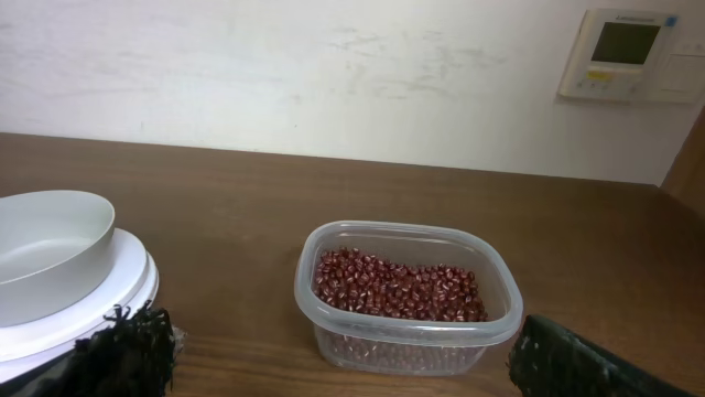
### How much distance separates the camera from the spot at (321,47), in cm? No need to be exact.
Roughly 54 cm from the viewpoint.

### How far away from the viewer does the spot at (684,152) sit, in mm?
The depth is 599 mm.

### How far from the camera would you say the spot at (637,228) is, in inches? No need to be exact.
Somewhere near 20 in.

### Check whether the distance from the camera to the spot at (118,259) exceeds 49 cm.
No

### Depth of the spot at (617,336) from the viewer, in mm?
I'd estimate 322 mm.

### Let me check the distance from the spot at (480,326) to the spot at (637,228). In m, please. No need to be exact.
Just about 0.42 m.

